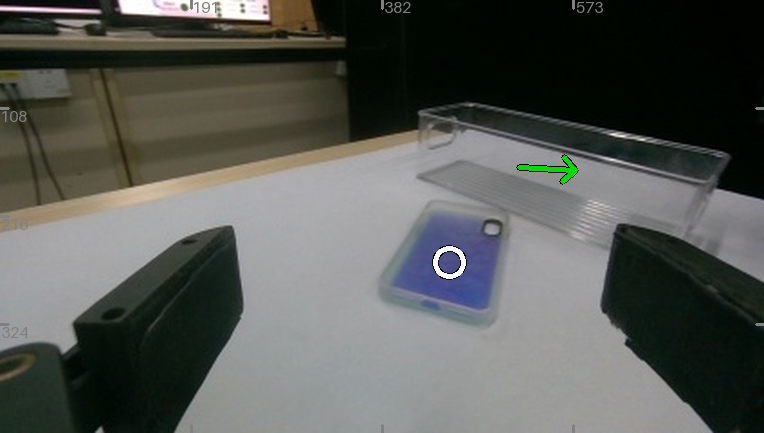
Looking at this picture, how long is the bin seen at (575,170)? Approximately 245 millimeters
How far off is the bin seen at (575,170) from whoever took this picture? Approximately 323 millimeters
